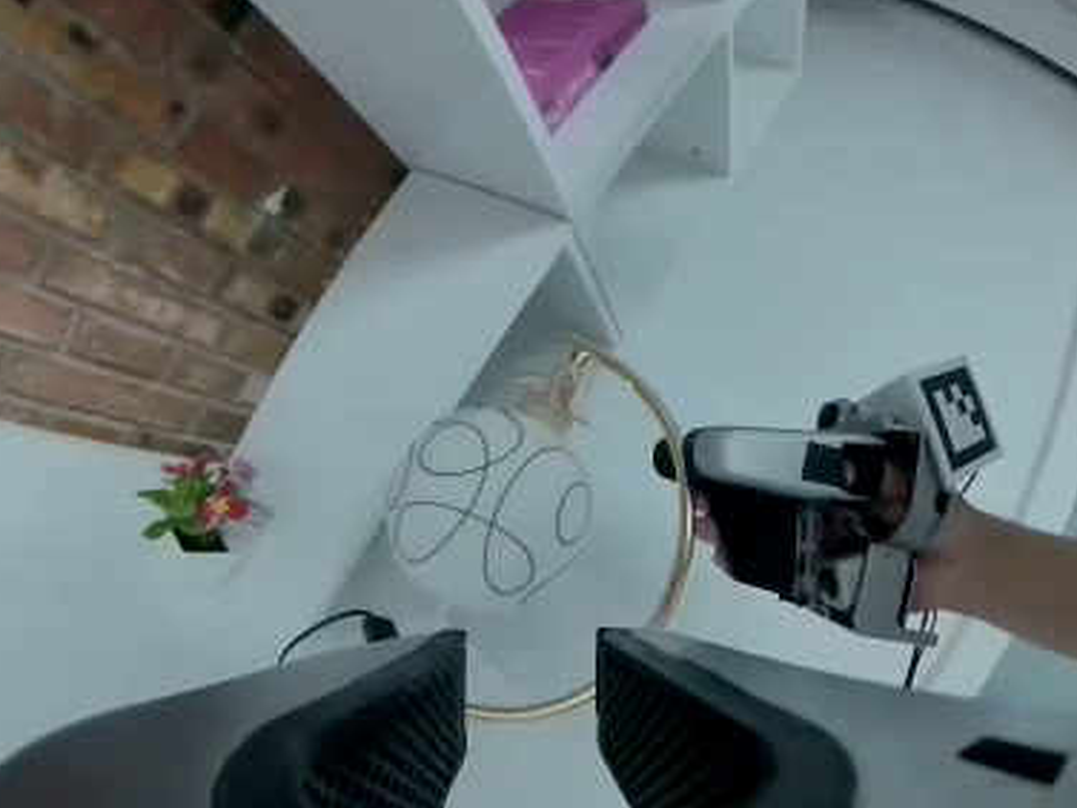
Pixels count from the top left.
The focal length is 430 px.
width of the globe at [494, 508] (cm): 10.9
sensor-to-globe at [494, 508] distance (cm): 22.1
